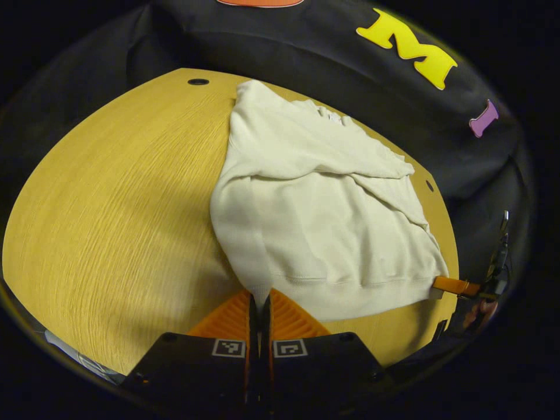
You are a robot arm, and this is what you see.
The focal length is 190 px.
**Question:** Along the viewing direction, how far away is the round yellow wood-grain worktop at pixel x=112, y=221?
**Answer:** Looks like 0.13 meters.

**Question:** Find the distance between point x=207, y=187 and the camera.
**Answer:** Its depth is about 0.19 meters.

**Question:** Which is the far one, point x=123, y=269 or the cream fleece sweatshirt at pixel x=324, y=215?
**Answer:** The cream fleece sweatshirt at pixel x=324, y=215.

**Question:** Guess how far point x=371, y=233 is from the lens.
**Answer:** 0.22 meters or so.

